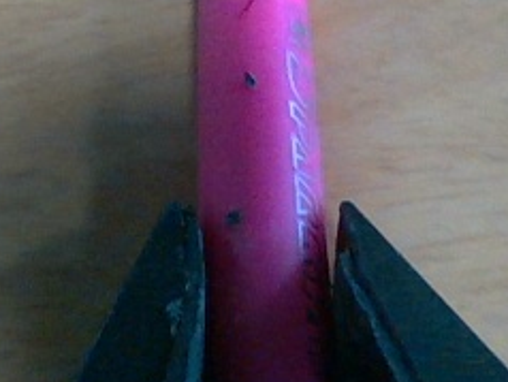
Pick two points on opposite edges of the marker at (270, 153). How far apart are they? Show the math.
True size ≈ 1.4 cm
Edges: (199, 157), (318, 152)
Size in pixels = √((318 − 199)² + (157 − 152)²) = 119 px
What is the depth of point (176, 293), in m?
0.08
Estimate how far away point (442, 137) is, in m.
0.12
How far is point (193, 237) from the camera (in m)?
0.09
